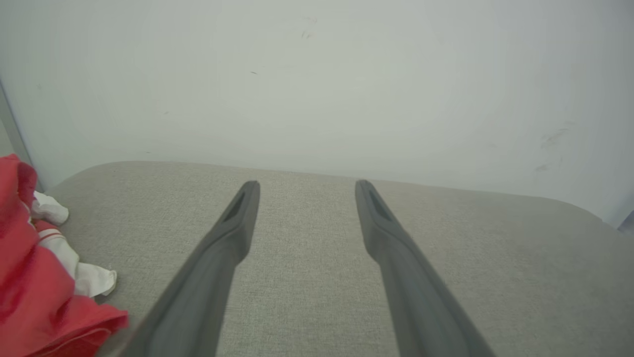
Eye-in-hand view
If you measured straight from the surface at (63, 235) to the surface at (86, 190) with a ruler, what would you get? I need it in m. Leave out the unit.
0.105

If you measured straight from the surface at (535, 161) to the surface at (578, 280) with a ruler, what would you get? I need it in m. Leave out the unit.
0.510

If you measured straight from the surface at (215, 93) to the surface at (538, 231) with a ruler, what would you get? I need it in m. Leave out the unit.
0.688

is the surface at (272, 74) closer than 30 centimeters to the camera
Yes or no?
No.

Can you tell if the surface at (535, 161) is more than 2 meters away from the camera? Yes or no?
No.

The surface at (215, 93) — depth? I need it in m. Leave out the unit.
0.556

